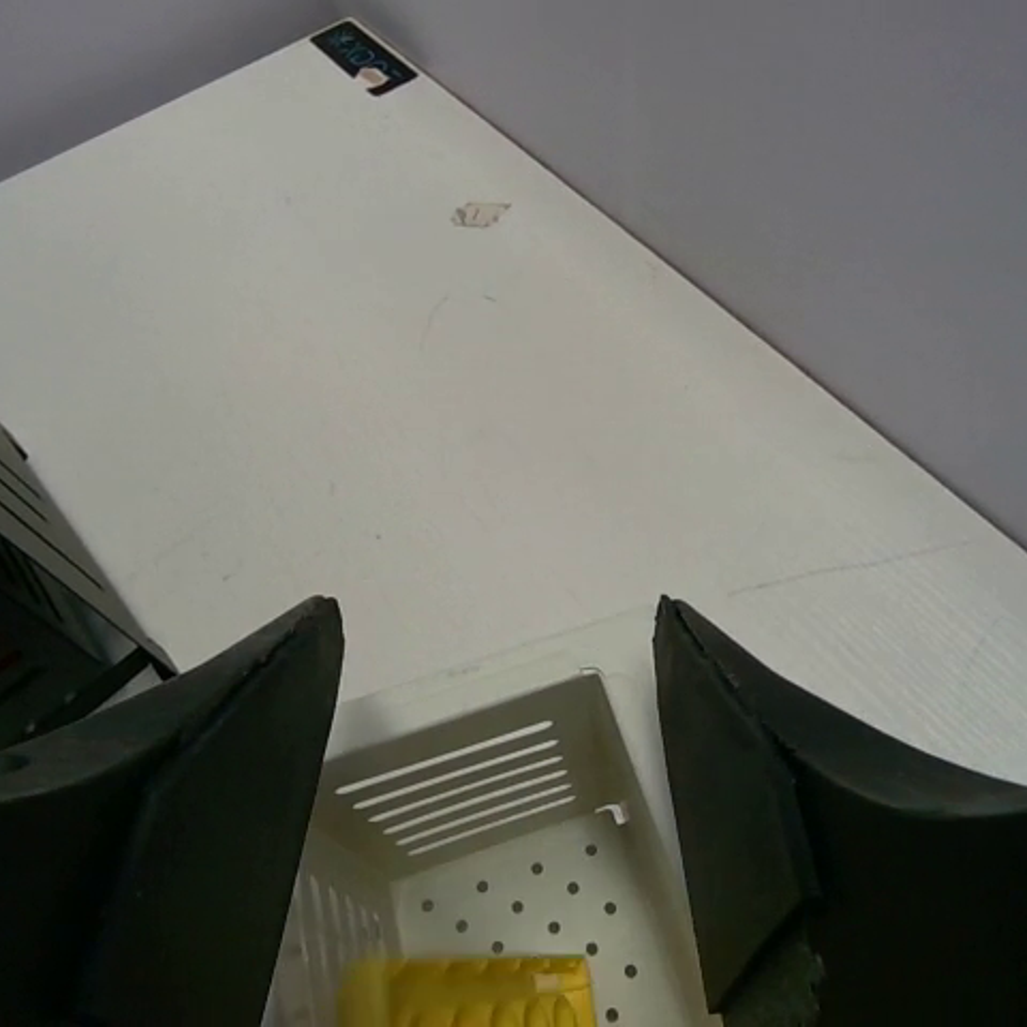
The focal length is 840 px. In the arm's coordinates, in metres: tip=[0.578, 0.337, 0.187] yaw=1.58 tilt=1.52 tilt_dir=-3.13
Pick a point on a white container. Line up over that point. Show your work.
White container: at (495, 814)
Where the gripper would land: (519, 697)
Error right in the image ≈ -0.016 m
Error up in the image ≈ -0.003 m
Image right, in the arm's axes = (cos(yaw), sin(yaw)) = (cos(1.58), sin(1.58)) = (-0.009, 1.000)
Image up, in the arm's axes = (-sin(yaw), cos(yaw)) = (-1.000, -0.009)
Move = error right × image right + error up × image up = -0.016 × (-0.009, 1.000) + (-0.003) × (-1.000, -0.009) = (0.003, -0.016) m
Goal = tip + move = (0.578, 0.337) + (0.003, -0.016) = (0.581, 0.321) m
Distance to move = √(0.003² + (-0.016)²) = 0.016 m
Lined up to begin with (within 0.02 m)? 0.016 < 0.02, so yes
